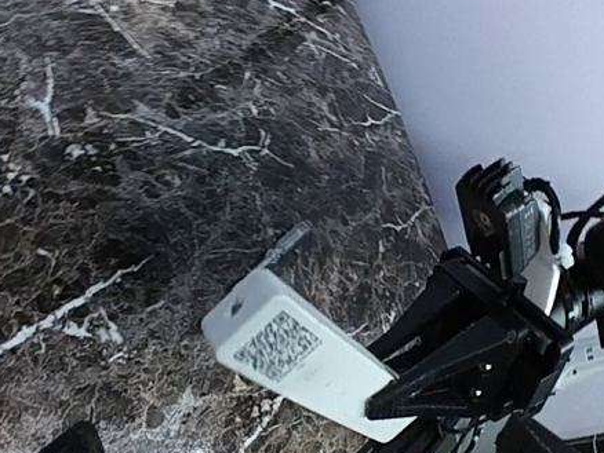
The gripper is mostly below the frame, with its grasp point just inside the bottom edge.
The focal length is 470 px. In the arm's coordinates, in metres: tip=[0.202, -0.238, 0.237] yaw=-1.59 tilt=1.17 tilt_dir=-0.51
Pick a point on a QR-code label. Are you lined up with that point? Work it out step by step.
QR-code label: at (283, 343)
Spot straight below the gripper: (15, 425)
Offset right in the image: about 0.041 m
Offset up in the image: about 0.040 m
Image right, in the arm's axes = (cos(yaw), sin(yaw)) = (cos(-1.59), sin(-1.59)) = (-0.019, -1.000)
Image up, in the arm's axes = (-sin(yaw), cos(yaw)) = (1.000, -0.019)
Move = offset right * image right + offset up * image up = 0.041 * (-0.019, -1.000) + 0.040 * (1.000, -0.019) = (0.039, -0.042) m
New position = tip + move = (0.202, -0.238) + (0.039, -0.042) = (0.241, -0.280) m
Distance to move = sqrt(0.039^2 + (-0.042)^2) = 0.057 m
Lined up (within 0.02 m)? 0.057 >= 0.02, so no
